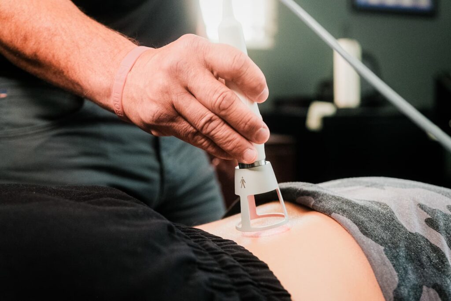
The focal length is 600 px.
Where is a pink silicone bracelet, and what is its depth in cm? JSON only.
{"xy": [123, 78], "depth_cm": 60.6}
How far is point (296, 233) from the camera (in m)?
0.570
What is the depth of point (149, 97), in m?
0.590
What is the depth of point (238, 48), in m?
0.559
